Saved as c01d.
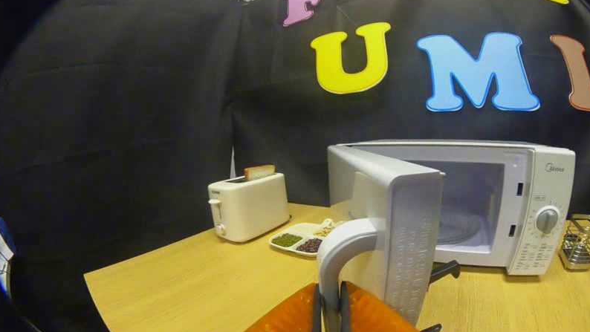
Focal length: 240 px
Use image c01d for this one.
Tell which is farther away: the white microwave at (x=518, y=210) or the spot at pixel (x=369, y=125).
the spot at pixel (x=369, y=125)
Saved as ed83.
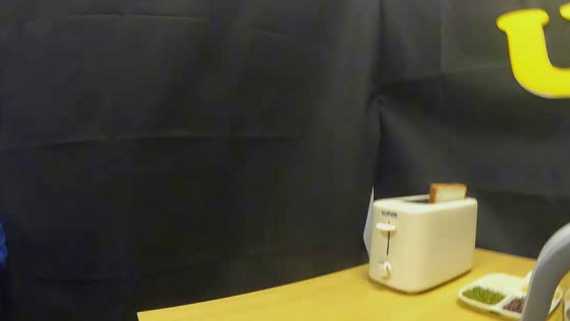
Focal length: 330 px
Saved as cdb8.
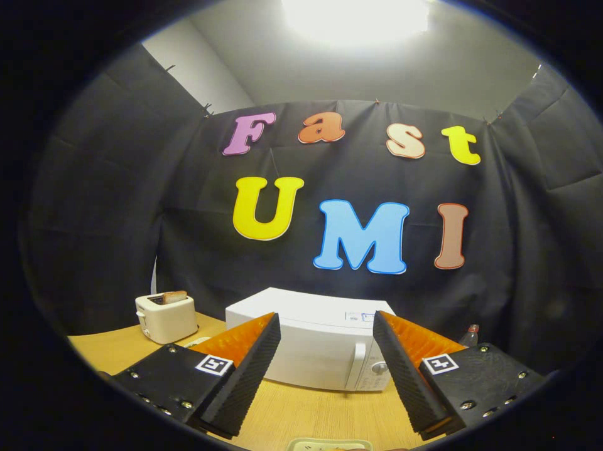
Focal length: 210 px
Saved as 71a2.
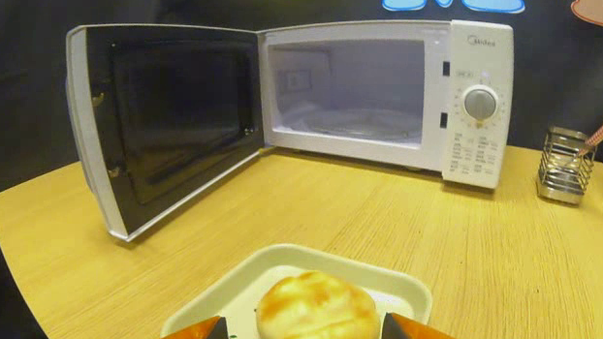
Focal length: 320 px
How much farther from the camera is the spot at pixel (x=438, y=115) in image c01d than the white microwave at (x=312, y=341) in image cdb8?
21.8 cm
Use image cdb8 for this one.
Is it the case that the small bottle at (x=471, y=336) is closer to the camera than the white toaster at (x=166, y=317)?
yes
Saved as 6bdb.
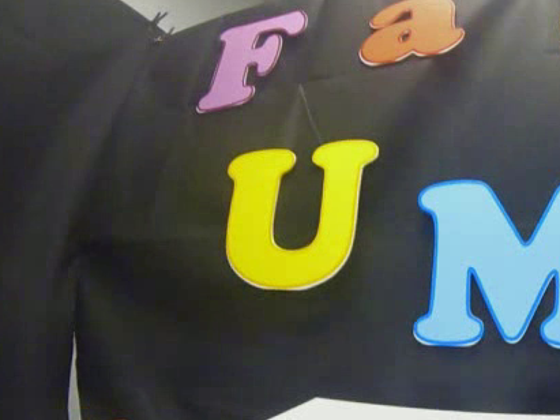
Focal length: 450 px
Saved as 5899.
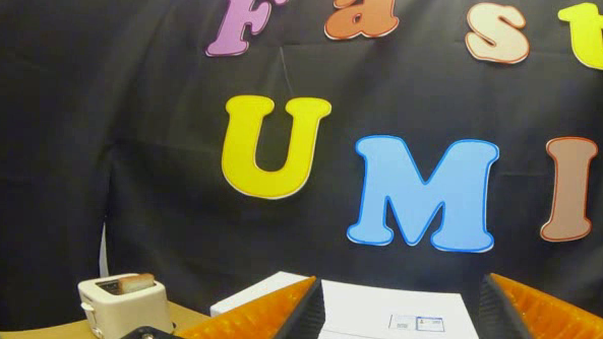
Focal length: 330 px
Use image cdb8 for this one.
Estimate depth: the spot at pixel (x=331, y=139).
around 83.7 cm
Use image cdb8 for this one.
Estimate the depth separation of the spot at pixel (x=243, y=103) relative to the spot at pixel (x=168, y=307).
around 147.7 cm
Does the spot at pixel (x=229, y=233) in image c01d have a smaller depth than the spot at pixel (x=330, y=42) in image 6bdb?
yes
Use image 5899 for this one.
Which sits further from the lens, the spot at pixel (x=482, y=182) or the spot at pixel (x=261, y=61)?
the spot at pixel (x=261, y=61)
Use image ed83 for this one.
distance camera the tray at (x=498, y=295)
around 40.0 cm
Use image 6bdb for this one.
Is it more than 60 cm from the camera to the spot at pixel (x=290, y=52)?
yes
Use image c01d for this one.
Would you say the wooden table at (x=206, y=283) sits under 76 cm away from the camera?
yes
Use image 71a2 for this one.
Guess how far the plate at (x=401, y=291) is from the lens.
around 21.2 cm
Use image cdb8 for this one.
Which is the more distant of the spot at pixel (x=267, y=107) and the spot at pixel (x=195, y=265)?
the spot at pixel (x=267, y=107)
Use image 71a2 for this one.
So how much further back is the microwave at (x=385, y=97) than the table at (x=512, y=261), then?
around 31.7 cm
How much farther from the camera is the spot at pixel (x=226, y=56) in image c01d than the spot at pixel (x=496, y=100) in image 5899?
37.5 cm
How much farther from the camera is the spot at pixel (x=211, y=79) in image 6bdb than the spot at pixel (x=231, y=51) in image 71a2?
66.4 cm
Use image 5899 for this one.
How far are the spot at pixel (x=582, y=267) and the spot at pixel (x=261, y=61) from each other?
around 107.0 cm
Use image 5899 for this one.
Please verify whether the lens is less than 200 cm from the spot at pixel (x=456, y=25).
yes
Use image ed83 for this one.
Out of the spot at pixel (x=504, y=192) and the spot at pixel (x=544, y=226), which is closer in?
the spot at pixel (x=544, y=226)
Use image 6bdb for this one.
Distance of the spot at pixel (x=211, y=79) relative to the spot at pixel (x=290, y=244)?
around 57.6 cm
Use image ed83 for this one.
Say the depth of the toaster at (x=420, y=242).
around 45.8 cm
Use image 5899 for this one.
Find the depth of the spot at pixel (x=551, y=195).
around 59.2 cm
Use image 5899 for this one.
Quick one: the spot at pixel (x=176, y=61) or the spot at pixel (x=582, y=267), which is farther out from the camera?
the spot at pixel (x=176, y=61)
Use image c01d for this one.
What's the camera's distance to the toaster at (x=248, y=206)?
around 59.1 cm
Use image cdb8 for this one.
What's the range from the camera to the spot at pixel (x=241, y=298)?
around 76.8 cm
